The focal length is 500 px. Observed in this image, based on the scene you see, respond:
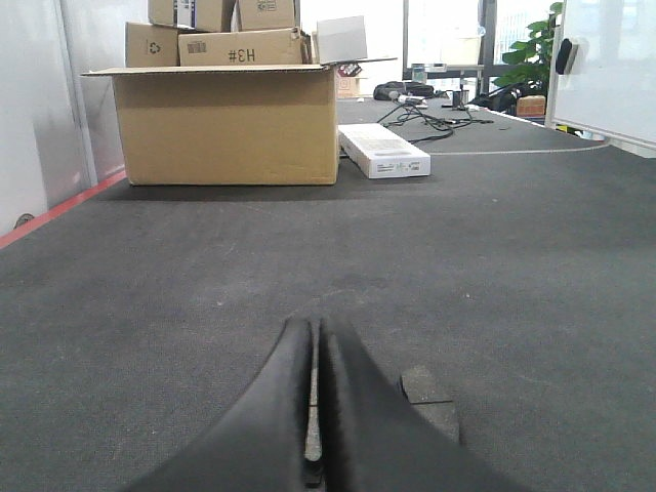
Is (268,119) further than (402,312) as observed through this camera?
Yes

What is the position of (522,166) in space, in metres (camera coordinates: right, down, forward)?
(0.493, -0.139, 1.218)

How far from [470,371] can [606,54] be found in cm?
142.5

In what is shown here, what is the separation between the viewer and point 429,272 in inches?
25.10

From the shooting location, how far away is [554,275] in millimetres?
620

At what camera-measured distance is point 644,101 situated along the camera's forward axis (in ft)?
4.33

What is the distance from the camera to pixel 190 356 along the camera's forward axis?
0.47 m

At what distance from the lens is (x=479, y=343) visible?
47.9 centimetres

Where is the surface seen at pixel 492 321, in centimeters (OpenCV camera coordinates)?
(17.9, 9.8, 51.7)

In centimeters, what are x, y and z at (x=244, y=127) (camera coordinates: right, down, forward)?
(-15.0, -20.2, 105.5)

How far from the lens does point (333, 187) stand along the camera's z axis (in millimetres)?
1077

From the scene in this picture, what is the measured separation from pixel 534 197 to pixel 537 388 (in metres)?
0.62

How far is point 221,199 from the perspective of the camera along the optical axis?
3.281ft

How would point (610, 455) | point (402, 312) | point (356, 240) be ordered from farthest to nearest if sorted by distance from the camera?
point (356, 240) → point (402, 312) → point (610, 455)

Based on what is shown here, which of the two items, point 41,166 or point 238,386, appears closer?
point 238,386

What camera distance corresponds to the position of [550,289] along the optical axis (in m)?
0.58

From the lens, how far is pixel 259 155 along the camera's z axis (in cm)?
107.3

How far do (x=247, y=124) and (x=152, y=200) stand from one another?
9.74 inches

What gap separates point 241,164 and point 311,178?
0.15 m

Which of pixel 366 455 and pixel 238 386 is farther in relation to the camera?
pixel 238 386

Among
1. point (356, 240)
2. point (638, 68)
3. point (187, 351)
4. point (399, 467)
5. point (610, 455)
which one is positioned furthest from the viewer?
point (638, 68)

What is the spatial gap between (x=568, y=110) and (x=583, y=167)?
0.67 m

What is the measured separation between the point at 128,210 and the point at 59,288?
335mm
